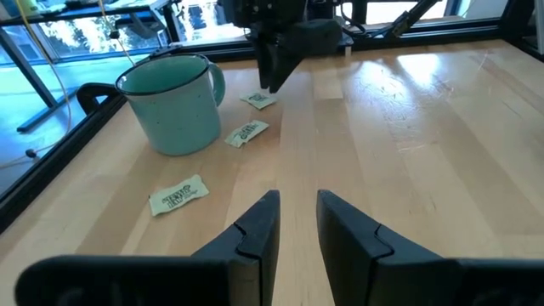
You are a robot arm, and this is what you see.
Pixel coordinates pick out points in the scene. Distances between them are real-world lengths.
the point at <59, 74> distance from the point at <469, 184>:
3365mm.
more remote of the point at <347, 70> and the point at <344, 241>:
The point at <347, 70>.
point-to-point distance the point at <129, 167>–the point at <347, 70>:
386mm.
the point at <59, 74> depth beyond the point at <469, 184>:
2357mm.
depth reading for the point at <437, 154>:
306mm.
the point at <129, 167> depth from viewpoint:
348mm.
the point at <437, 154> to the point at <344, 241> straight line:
285mm.
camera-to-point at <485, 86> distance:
406mm.
